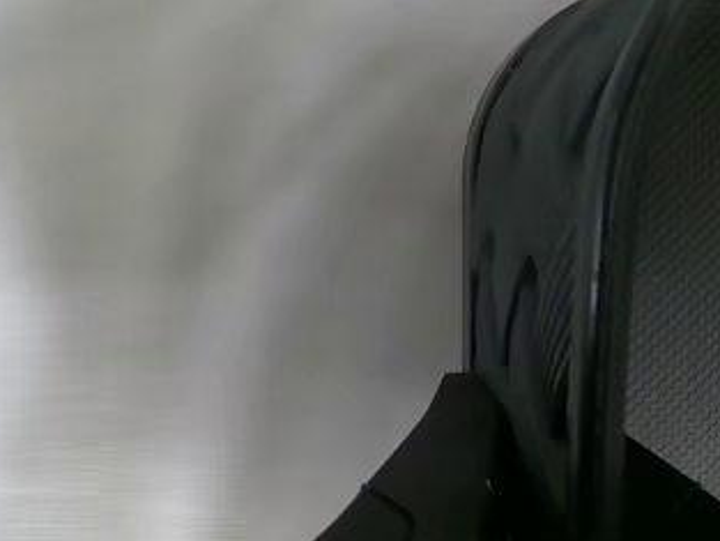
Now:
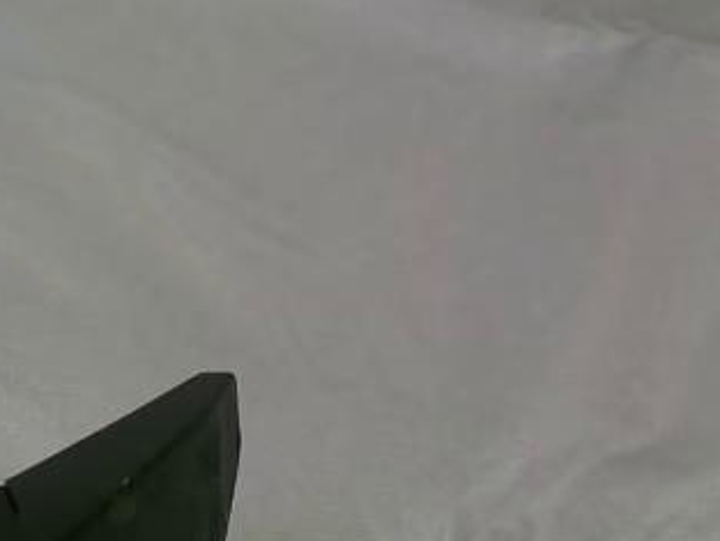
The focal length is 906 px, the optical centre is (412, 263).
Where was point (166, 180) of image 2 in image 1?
out of view
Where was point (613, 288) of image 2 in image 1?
out of view
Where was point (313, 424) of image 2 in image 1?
out of view
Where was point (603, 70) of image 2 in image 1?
out of view
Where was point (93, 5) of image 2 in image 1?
out of view
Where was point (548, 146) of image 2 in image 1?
out of view
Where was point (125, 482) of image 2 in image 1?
on the gripper
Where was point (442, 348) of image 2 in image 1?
out of view
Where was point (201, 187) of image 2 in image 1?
out of view
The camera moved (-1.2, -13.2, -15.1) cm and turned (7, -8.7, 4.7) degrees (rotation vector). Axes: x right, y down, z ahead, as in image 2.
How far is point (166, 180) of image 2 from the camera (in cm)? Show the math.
Same point in image 1: out of view, so can't triangulate
Depth ≈ 27.0 cm
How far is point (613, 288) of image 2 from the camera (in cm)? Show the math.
Same point in image 1: out of view, so can't triangulate
Depth ≈ 28.2 cm
